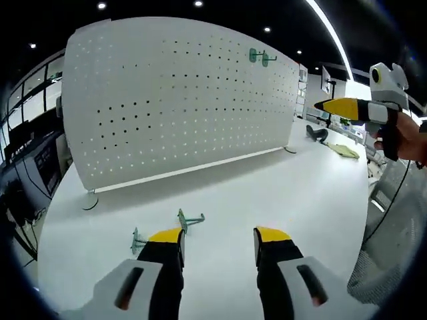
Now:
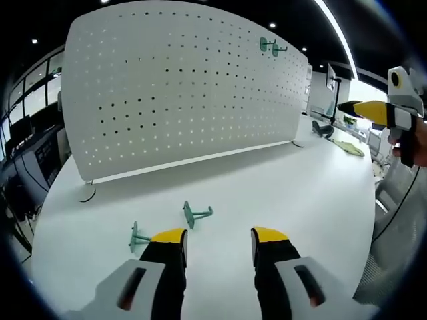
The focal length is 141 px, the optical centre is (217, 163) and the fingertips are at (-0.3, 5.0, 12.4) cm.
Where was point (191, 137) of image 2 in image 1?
[185, 148]
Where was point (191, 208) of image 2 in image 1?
[184, 215]
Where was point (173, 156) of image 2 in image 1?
[170, 166]
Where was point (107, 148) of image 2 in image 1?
[107, 160]
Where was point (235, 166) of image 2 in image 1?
[228, 174]
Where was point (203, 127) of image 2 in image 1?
[196, 139]
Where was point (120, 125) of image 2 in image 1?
[119, 138]
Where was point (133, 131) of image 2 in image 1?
[132, 144]
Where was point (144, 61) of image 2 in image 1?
[141, 68]
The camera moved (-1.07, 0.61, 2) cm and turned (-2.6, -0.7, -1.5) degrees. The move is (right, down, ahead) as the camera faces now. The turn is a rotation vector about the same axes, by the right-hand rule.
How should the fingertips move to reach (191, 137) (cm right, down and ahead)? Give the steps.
In image 1: (185, 148)
Lens distortion: small
Without the rotation = (185, 148) rotated by (2.6, 0.7, 1.5) degrees = (187, 141)
Parallax in x = 187 − 191 = -4 px, too small to triangulate
Depth ≈ 30.0 cm
Right of the camera ≈ -5.5 cm
Down from the camera ≈ -5.7 cm
From the fingertips = (right, down, depth) − fingertips = (-5.5, -5.7, 30.0) − (-0.3, 5.0, 12.4) = (-5.2, -10.7, 17.6) cm
Is that point where the fingertips would close? no
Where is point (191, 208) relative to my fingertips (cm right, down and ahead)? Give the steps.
In image 1: (184, 215)
Lens distortion: small
Without the rotation = (184, 215) rotated by (2.6, 0.7, 1.5) degrees = (185, 207)
Parallax in x = 185 − 191 = -6 px, too small to triangulate
Depth ≈ 21.1 cm
Right of the camera ≈ -4.1 cm
Down from the camera ≈ 7.0 cm
From the fingertips = (right, down, depth) − fingertips = (-4.1, 7.0, 21.1) − (-0.3, 5.0, 12.4) = (-3.8, 2.0, 8.7) cm
Is that point where the fingertips would close? no
